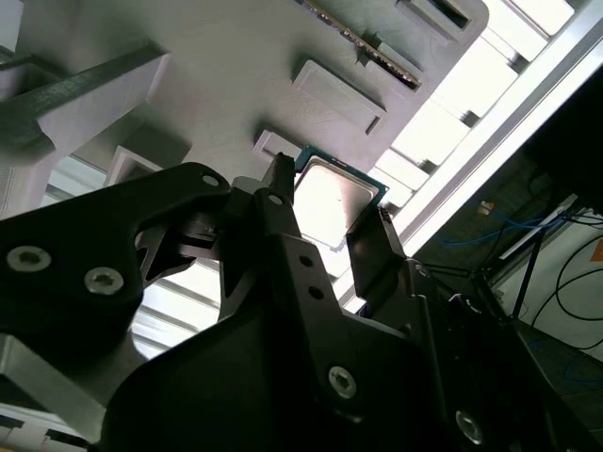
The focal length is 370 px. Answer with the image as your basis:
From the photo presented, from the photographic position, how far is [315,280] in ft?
0.274

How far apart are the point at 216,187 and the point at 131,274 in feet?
0.142

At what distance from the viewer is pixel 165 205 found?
91 millimetres

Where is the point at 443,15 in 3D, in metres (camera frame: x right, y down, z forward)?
(0.070, -0.102, 0.180)

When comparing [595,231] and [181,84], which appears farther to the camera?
[595,231]

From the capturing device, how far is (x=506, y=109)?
0.236 metres

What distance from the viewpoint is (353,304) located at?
1.076ft

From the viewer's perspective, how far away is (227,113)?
9.09 inches

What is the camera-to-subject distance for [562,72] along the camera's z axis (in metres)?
0.223

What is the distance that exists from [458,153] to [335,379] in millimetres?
227

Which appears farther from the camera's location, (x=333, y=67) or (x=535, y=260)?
(x=535, y=260)

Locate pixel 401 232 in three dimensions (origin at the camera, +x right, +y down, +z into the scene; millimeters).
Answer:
(78, 6, 288)

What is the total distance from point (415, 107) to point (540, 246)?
3.606 ft

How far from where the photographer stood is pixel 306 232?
0.154 m

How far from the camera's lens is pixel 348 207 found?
5.85 inches

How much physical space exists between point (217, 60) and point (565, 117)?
121.8 cm

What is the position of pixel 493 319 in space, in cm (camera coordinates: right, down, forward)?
(5.7, 2.8, 10.9)

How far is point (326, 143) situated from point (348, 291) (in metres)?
0.139

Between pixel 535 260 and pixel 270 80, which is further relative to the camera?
pixel 535 260

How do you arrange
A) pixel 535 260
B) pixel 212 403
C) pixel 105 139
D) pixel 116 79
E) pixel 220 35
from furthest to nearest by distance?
pixel 535 260 → pixel 105 139 → pixel 220 35 → pixel 116 79 → pixel 212 403

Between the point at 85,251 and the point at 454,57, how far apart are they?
21.8cm

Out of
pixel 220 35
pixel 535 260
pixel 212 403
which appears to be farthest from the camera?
pixel 535 260

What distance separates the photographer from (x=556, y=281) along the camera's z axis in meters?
1.253
